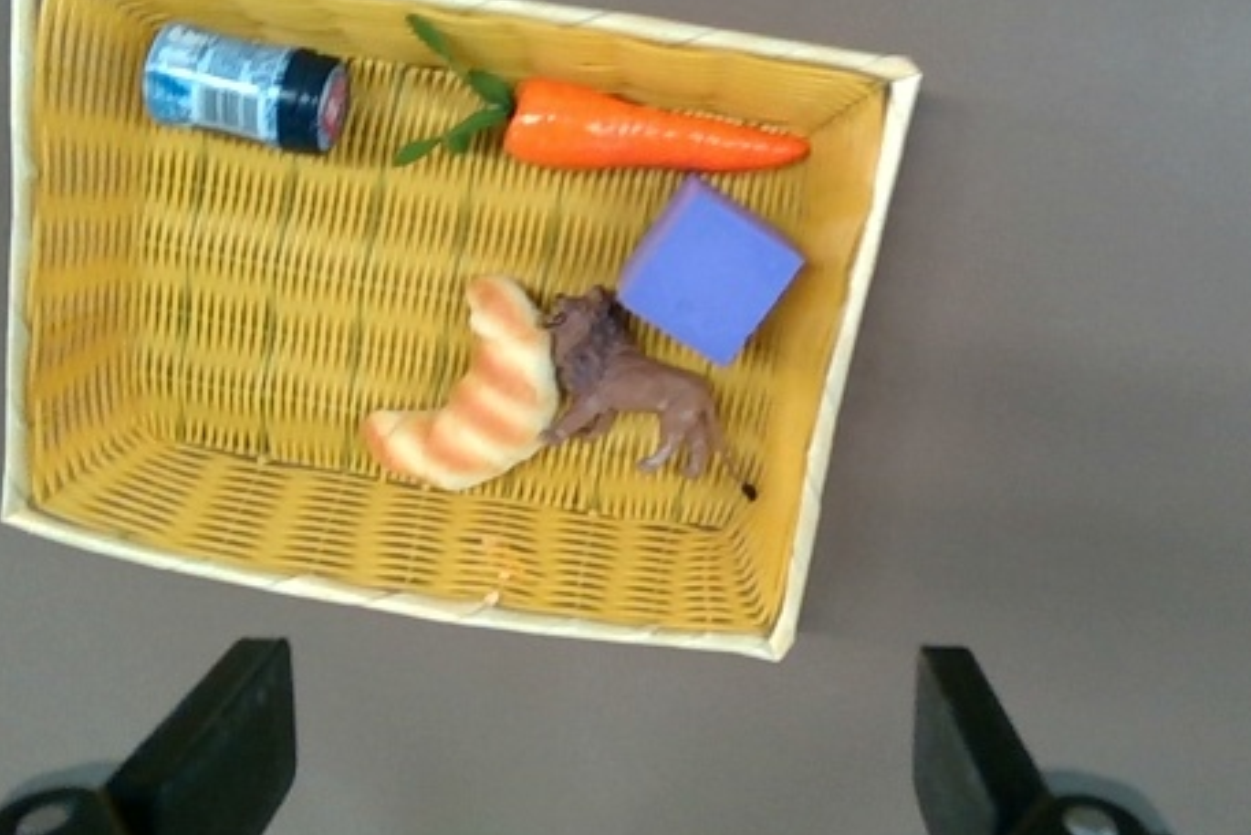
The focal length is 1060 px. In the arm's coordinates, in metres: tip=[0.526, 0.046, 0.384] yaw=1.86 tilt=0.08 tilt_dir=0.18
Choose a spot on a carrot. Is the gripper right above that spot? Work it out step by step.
Carrot: pixel (565, 127)
Going straight down, the gripper lands at: (660, 280)
Offset right in the image ≈ -0.043 m
Offset up in the image ≈ 0.068 m
Image right, in the arm's axes = (cos(yaw), sin(yaw)) = (cos(1.86), sin(1.86)) = (-0.285, 0.958)
Image up, in the arm's axes = (-sin(yaw), cos(yaw)) = (-0.958, -0.285)
Move = offset right × image right + offset up × image up = -0.043 × (-0.285, 0.958) + 0.068 × (-0.958, -0.285) = (-0.053, -0.061) m
Goal = tip + move = (0.526, 0.046) + (-0.053, -0.061) = (0.473, -0.015) m
Distance to move = √((-0.053)² + (-0.061)²) = 0.081 m
Lined up (within 0.02 m)? 0.081 ≥ 0.02, so no
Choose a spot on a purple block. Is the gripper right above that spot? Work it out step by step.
Purple block: pixel (713, 266)
Going straight down, the gripper lands at: (660, 280)
Offset right in the image ≈ 0.024 m
Offset up in the image ≈ 0.006 m
Image right, in the arm's axes = (cos(yaw), sin(yaw)) = (cos(1.86), sin(1.86)) = (-0.285, 0.958)
Image up, in the arm's axes = (-sin(yaw), cos(yaw)) = (-0.958, -0.285)
Move = offset right × image right + offset up × image up = 0.024 × (-0.285, 0.958) + 0.006 × (-0.958, -0.285) = (-0.013, 0.021) m
Goal = tip + move = (0.526, 0.046) + (-0.013, 0.021) = (0.513, 0.067) m
Distance to move = √((-0.013)² + 0.021²) = 0.025 m
Lined up (within 0.02 m)? 0.025 ≥ 0.02, so no
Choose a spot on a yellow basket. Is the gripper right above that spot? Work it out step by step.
Yellow basket: pixel (225, 299)
Going straight down, the gripper lands at: (660, 280)
Offset right in the image ≈ -0.227 m
Offset up in the image ≈ -0.018 m
Image right, in the arm's axes = (cos(yaw), sin(yaw)) = (cos(1.86), sin(1.86)) = (-0.285, 0.958)
Image up, in the arm's axes = (-sin(yaw), cos(yaw)) = (-0.958, -0.285)
Move = offset right × image right + offset up × image up = -0.227 × (-0.285, 0.958) + (-0.018) × (-0.958, -0.285) = (0.082, -0.212) m
Goal = tip + move = (0.526, 0.046) + (0.082, -0.212) = (0.608, -0.166) m
Distance to move = √(0.082² + (-0.212)²) = 0.227 m
Lined up (within 0.02 m)? 0.227 ≥ 0.02, so no
